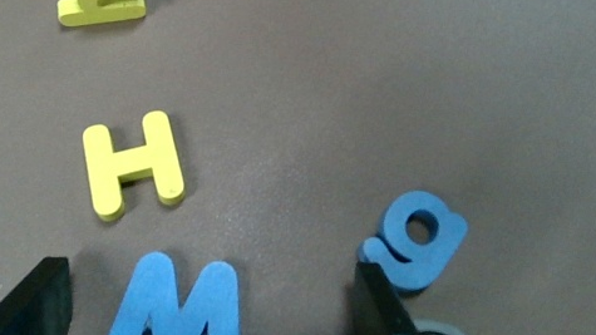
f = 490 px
Give the lateral move that would center the gripper on the blue letter at [151, 306]. I need it in cm. Roughly 1.6 centimetres to the left for the blue letter at [151, 306].
Tell me the distance from the viewpoint to the blue letter at [151, 306]. I need it in cm. About 14.1 centimetres.
